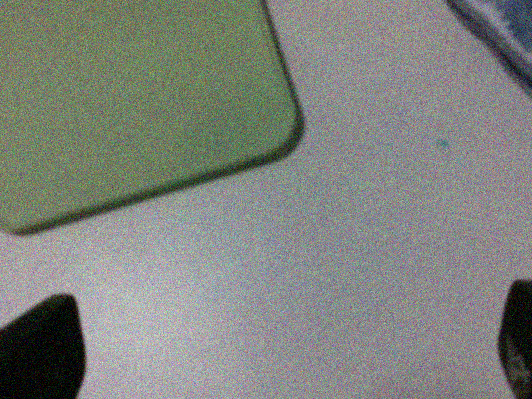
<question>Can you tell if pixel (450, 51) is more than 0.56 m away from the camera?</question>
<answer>no</answer>
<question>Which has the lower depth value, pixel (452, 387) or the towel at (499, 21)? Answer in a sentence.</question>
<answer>From the camera's viewpoint, the closer of pixel (452, 387) and the towel at (499, 21) is pixel (452, 387).</answer>
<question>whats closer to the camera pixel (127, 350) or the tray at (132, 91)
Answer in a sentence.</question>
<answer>Weighing pixel (127, 350) against the tray at (132, 91) for camera distance, the nearer is pixel (127, 350).</answer>
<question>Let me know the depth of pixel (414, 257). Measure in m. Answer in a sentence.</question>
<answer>Along the camera's viewing axis, pixel (414, 257) is 0.352 m out.</answer>
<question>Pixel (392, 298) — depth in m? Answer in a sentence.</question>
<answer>Along the camera's viewing axis, pixel (392, 298) is 0.345 m out.</answer>
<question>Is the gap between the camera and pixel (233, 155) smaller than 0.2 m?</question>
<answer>no</answer>
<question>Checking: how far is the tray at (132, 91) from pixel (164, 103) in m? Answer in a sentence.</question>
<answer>The tray at (132, 91) and pixel (164, 103) sit about 0.031 m from each other.</answer>
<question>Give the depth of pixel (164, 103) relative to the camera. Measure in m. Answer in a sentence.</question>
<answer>The range from the camera to pixel (164, 103) is 0.405 m.</answer>
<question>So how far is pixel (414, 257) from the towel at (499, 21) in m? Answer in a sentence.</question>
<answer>The distance of pixel (414, 257) from the towel at (499, 21) is about 0.194 m.</answer>
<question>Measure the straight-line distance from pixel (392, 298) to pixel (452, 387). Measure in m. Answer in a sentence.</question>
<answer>The straight-line distance between pixel (392, 298) and pixel (452, 387) is 0.065 m.</answer>
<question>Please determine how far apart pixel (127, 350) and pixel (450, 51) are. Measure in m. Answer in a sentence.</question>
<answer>The distance from pixel (127, 350) to pixel (450, 51) is 0.367 m.</answer>
